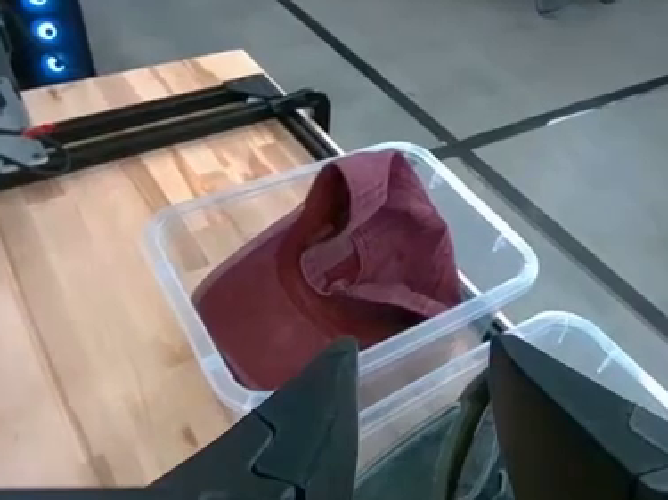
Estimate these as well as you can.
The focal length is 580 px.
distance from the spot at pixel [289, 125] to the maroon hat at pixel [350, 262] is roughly 403 millimeters
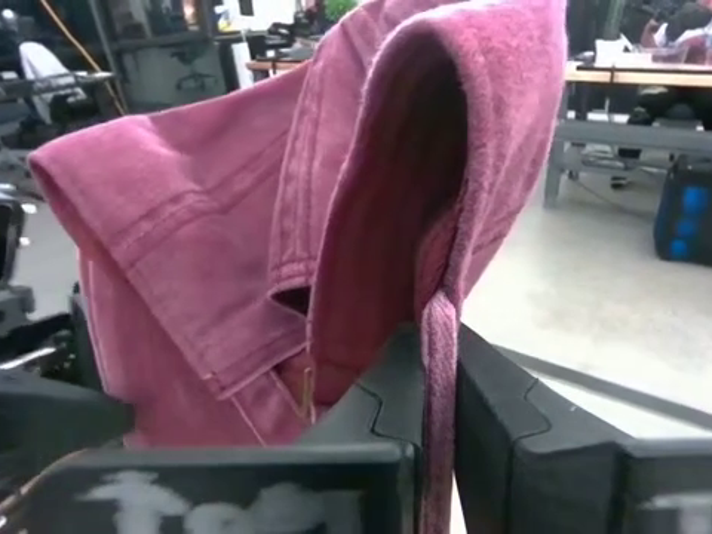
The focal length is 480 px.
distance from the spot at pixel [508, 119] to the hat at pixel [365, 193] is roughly 36 millimeters
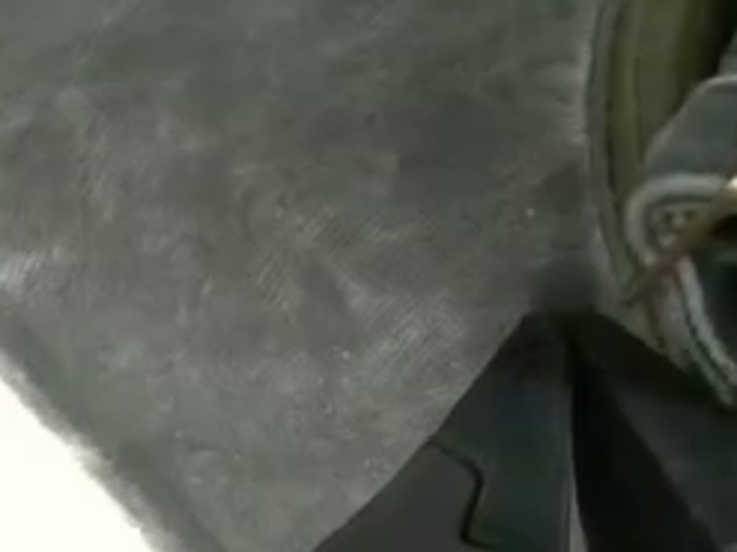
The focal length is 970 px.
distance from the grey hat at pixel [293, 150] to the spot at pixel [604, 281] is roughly 39 millimeters
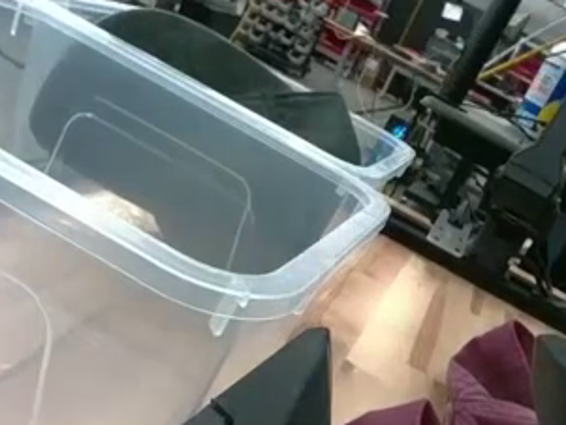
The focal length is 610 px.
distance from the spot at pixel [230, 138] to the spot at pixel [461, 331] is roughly 342 millimeters
